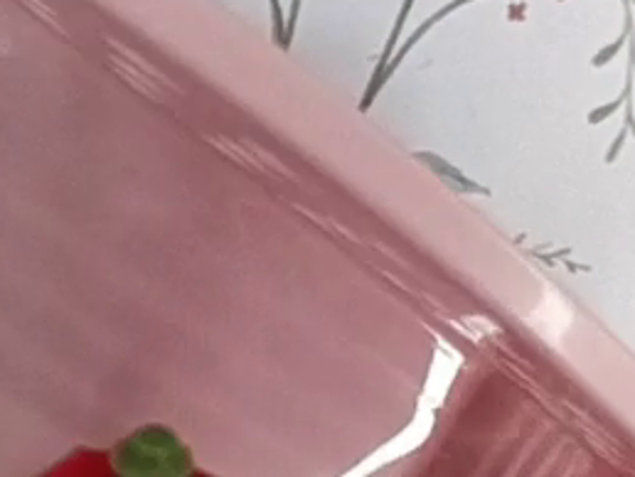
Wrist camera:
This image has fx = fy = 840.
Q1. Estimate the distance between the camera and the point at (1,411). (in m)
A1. 0.14

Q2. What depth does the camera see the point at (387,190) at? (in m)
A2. 0.07

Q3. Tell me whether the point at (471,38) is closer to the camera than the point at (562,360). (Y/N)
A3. N

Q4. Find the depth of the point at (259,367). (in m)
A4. 0.15

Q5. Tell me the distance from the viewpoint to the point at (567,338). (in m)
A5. 0.07

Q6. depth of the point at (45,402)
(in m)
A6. 0.14

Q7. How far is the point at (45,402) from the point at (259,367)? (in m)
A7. 0.04

